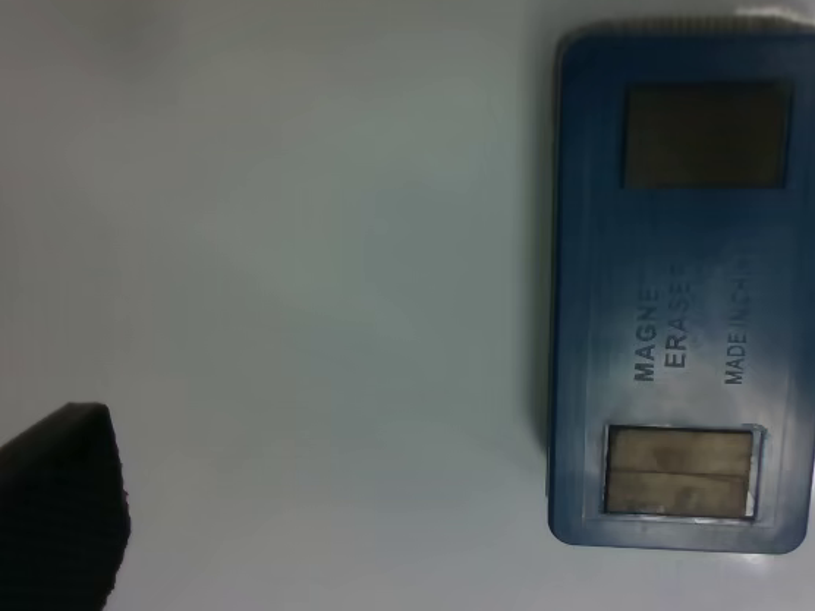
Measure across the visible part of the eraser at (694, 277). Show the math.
Physical size ≈ 11.2 cm
Opposite edges: (681, 550), (707, 19)
Apparent size = sqrt((707 - 681)^2 + (550 - 19)^2) = 532 px
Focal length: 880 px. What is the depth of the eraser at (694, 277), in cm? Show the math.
Depth = focal length * physical size / apparent size = 880 * 11.2 / 532 = 18.5 cm
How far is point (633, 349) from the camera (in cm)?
18.1
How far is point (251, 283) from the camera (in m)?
0.201
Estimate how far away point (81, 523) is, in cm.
10.7
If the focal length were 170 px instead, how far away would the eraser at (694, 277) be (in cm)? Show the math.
Depth = focal length * physical size / apparent size = 170 * 11.2 / 532 = 3.6 cm
